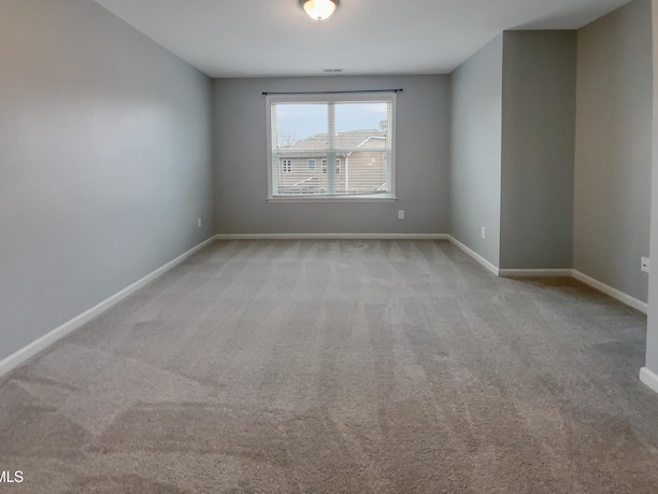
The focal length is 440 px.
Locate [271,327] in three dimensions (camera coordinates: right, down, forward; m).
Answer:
(-0.39, 0.54, 2.97)

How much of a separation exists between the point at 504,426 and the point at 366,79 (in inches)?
211

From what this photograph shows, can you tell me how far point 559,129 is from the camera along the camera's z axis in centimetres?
413

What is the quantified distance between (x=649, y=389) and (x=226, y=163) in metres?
5.59

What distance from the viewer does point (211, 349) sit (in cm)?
262

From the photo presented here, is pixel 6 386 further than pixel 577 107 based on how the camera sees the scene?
No

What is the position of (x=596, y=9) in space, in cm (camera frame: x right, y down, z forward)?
(213, -190, 351)

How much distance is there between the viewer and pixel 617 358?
2.42 m

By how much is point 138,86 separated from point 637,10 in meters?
4.07

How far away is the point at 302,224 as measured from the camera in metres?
6.52

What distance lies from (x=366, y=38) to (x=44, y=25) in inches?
109

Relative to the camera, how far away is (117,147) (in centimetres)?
358

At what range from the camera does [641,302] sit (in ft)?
10.7

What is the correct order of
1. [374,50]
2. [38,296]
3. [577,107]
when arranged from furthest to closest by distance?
[374,50] > [577,107] > [38,296]

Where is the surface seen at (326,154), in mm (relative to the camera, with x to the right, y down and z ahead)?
(-40, -1356, 6466)

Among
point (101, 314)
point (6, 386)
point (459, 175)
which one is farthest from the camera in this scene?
point (459, 175)

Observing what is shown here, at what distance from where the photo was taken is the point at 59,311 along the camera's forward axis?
112 inches

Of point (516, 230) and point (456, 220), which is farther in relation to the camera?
point (456, 220)

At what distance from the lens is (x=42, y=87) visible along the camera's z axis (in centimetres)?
265

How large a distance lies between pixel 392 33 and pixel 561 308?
288cm

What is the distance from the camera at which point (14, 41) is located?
240cm

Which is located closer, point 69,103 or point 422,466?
point 422,466

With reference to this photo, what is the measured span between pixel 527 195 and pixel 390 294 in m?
1.71
